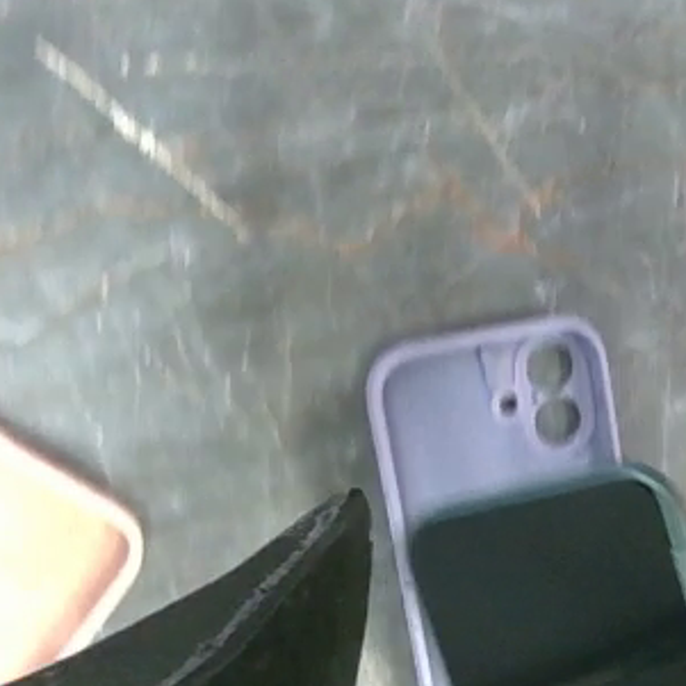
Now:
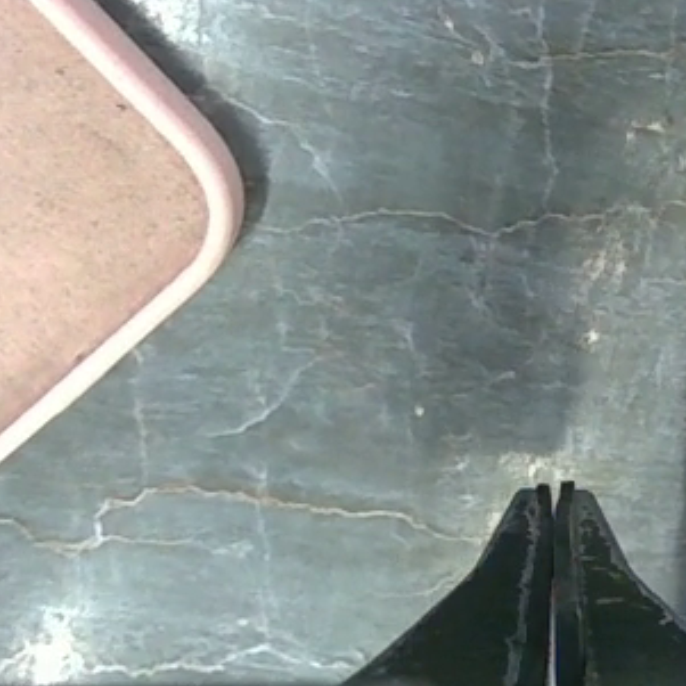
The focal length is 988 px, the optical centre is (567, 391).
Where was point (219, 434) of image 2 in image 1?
hidden
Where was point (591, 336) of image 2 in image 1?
hidden
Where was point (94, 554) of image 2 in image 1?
out of view
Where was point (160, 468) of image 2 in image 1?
out of view
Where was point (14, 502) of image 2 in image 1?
out of view
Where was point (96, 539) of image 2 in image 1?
out of view
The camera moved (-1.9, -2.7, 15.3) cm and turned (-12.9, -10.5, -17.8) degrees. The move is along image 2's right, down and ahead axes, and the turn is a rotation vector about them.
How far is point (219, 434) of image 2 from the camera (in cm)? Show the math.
In image 1: hidden, so can't triangulate
Estimated depth ≈ 15.4 cm
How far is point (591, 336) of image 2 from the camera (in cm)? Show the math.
In image 1: hidden, so can't triangulate
Estimated depth ≈ 15.6 cm
